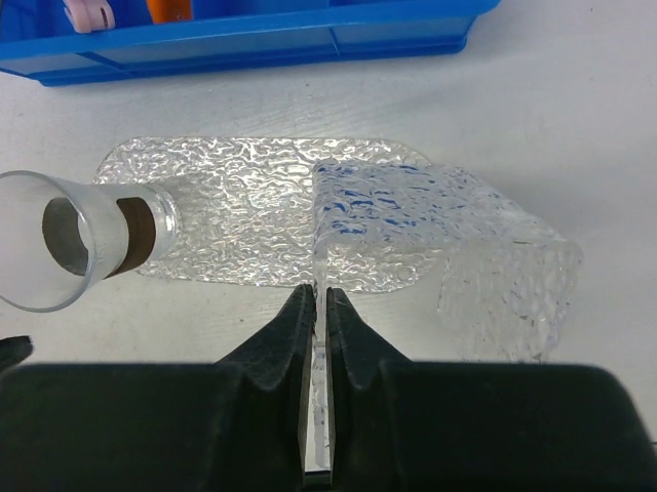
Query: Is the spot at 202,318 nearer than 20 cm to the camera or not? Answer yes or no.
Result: No
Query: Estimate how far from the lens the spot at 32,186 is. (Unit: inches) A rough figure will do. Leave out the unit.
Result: 9
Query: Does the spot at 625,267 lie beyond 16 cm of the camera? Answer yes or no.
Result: Yes
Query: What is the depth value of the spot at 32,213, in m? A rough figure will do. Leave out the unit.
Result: 0.26
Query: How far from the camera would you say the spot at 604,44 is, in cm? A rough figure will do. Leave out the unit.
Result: 26
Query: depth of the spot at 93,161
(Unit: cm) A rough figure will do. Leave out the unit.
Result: 34
